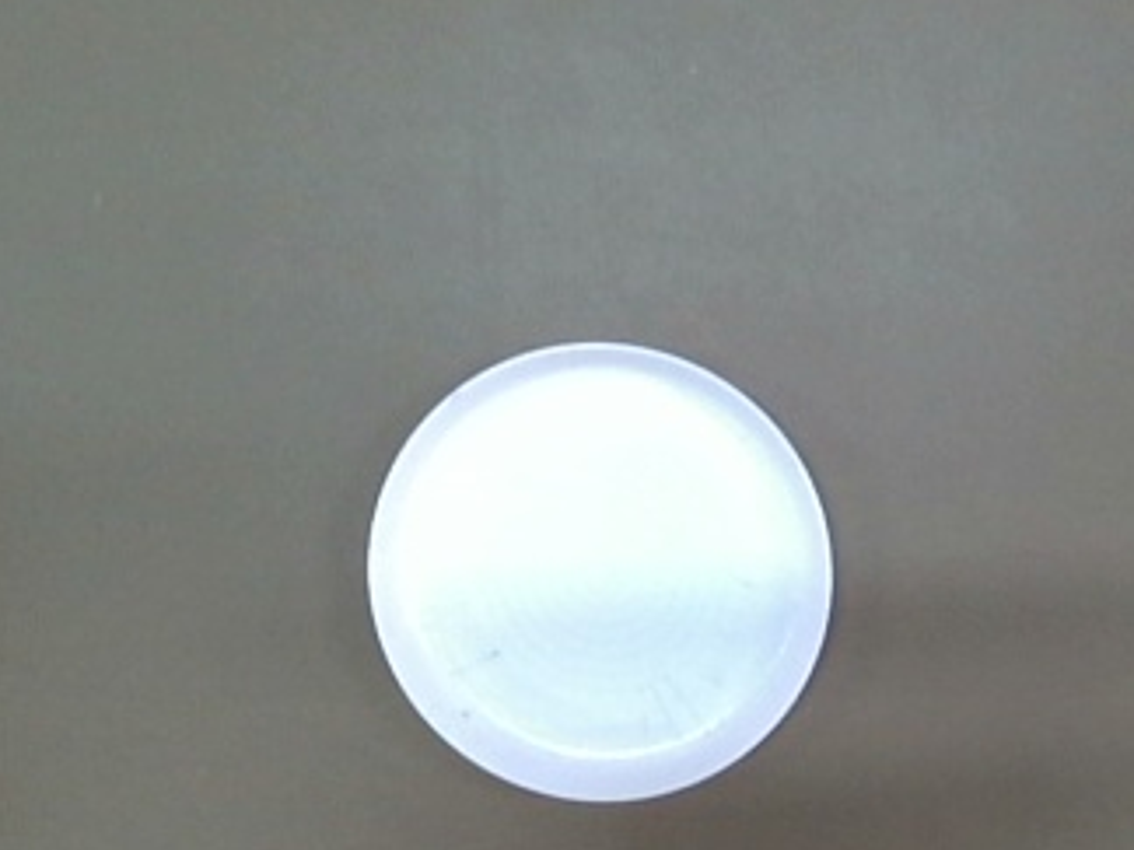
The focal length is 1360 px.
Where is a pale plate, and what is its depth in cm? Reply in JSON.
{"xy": [603, 571], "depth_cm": 55.5}
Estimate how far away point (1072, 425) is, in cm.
54.8
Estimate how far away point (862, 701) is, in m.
0.566
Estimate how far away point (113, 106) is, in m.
0.525
